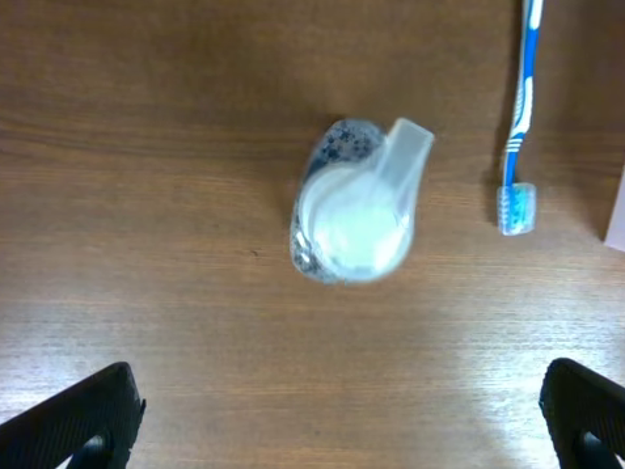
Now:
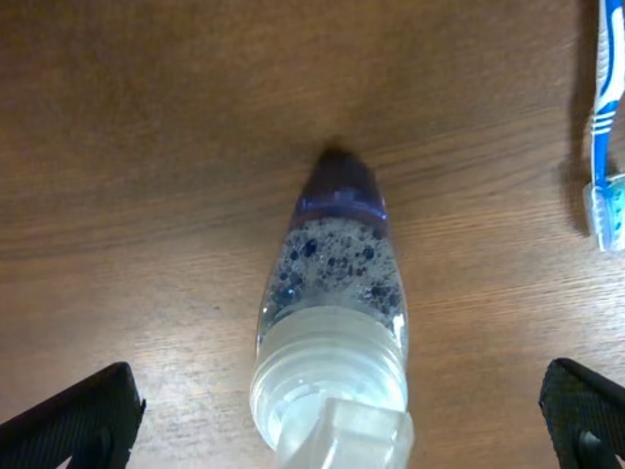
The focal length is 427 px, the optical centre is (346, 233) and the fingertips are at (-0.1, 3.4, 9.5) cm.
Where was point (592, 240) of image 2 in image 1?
[499, 229]
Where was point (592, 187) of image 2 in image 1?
[503, 187]
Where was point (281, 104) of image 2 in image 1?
[312, 81]
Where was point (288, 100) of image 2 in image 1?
[318, 80]
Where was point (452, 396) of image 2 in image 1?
[382, 341]
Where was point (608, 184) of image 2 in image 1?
[514, 185]
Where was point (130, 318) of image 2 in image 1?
[137, 220]
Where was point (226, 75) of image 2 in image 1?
[280, 51]
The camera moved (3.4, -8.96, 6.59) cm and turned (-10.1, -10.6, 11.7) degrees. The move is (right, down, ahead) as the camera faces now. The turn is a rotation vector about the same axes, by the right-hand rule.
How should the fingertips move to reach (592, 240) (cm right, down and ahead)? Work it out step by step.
Same point in image 1: (499, 229)
Lens distortion: small
Corrected for the turn = (499, 229) rotated by (10.1, 10.6, -11.7) degrees = (588, 106)
Shift in y = 106 - 240 = -134 px
Pixels from centre = 106 - 233 = -127 px
Depth = (focal length × move down - pixels from centre × move ahead) / shift = (427 × (-8.96) - (-127) × 6.59) / (-134) = (-3825.92 - (-836.93)) / (-134) = -2988.99 / (-134) = 22.3 cm
Right of the camera ≈ 13.0 cm
Down from the camera ≈ 0.4 cm
From the fingertips = (right, down, depth) - fingertips = (13.0, 0.4, 22.3) - (-0.1, 3.4, 9.5) = (13.1, -3.0, 12.8) cm
Is that point where the fingertips would close? no
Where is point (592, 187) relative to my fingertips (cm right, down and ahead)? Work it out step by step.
Same point in image 1: (503, 187)
Lens distortion: small
Corrected for the turn = (503, 187) rotated by (10.1, 10.6, -11.7) degrees = (587, 56)
Shift in y = 56 - 187 = -131 px
Pixels from centre = 56 - 233 = -177 px
Depth = (focal length × move down - pixels from centre × move ahead) / shift = (427 × (-8.96) - (-177) × 6.59) / (-131) = (-3825.92 - (-1166.43)) / (-131) = -2659.49 / (-131) = 20.3 cm
Right of the camera = (x - centre x) × depth / focal length = (592 - 346) × 20.3 / 427 = 11.7 cm
Down from the camera = (y - centre y) × depth / focal length = (187 - 233) × 20.3 / 427 = -2.2 cm
From the fingertips = (right, down, depth) - fingertips = (11.7, -2.2, 20.3) - (-0.1, 3.4, 9.5) = (11.8, -5.6, 10.8) cm
Is that point where the fingertips would close? no
